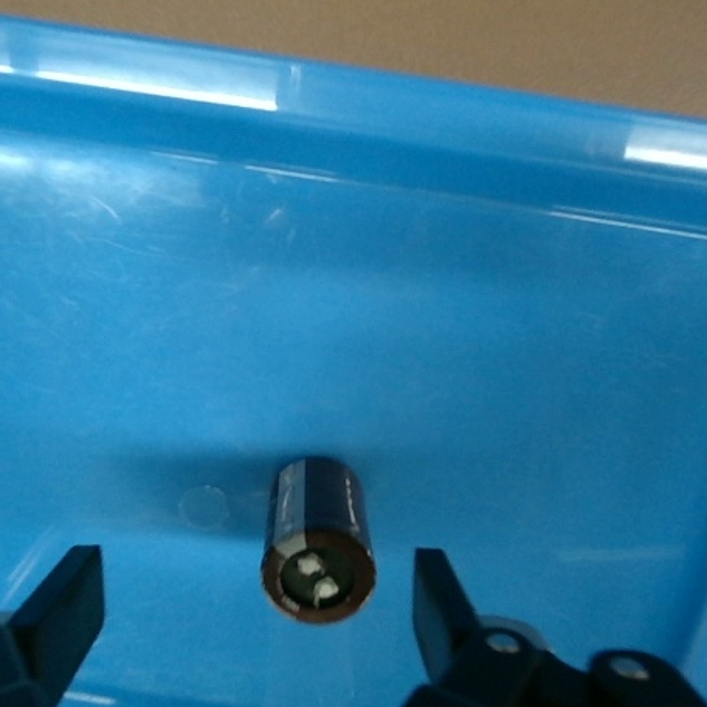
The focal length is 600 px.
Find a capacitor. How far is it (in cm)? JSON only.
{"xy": [318, 568], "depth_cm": 15.5}
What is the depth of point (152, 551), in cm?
20.2
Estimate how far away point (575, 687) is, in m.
0.102
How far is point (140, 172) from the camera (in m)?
0.167
